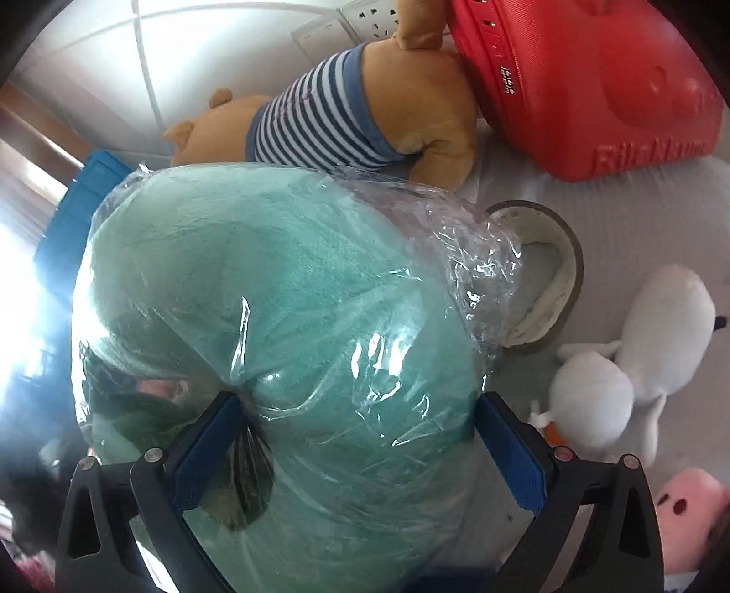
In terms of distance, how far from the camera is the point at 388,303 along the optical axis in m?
0.09

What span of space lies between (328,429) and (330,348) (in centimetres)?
2.9

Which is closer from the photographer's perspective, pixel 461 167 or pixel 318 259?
pixel 318 259

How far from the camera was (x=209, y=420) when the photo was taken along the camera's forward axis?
82 millimetres

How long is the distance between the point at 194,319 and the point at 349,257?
0.201 feet

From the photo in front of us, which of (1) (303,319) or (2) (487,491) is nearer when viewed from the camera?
(1) (303,319)

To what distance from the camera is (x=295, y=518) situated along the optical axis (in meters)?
0.09

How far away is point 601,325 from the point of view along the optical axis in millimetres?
127

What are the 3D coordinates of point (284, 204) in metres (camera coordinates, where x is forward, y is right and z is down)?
(0.093, -0.026, -0.038)

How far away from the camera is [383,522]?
9.2cm

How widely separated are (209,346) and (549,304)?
0.518ft

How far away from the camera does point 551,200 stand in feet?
0.55

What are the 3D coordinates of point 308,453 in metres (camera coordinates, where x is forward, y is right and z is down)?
(0.092, -0.018, 0.052)

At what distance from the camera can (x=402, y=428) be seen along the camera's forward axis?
9.2cm

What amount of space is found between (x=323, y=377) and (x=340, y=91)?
0.20 meters

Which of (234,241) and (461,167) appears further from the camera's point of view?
(461,167)

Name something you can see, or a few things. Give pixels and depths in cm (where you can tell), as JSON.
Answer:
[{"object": "striped-shirt bear", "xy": [319, 122], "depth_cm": 18.4}, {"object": "tape roll", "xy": [547, 273], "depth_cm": 15.4}, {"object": "white plush", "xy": [639, 365]}]

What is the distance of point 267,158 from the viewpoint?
226mm
